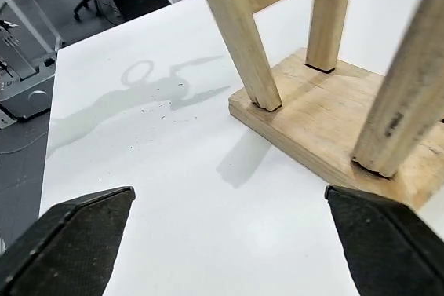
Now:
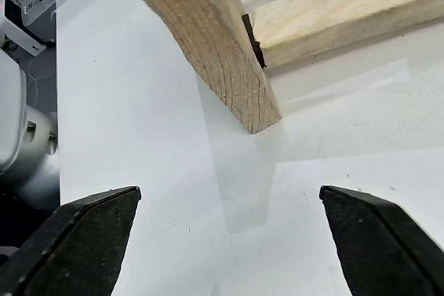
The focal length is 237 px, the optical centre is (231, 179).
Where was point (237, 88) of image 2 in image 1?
moved
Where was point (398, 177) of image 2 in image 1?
out of view
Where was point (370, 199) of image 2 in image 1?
on the gripper
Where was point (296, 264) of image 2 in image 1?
out of view
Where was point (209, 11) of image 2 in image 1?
moved
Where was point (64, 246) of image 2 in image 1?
on the gripper
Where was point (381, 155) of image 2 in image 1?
out of view
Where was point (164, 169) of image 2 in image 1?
out of view
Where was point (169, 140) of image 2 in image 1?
out of view
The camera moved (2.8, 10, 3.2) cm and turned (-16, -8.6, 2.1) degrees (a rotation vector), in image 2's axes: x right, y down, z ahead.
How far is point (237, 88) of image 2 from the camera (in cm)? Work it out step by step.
Match in image 1: it moved, so can't triangulate
Estimated depth: about 13.0 cm
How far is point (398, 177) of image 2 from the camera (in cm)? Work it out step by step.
Match in image 1: out of view, so can't triangulate
Estimated depth: about 12.7 cm
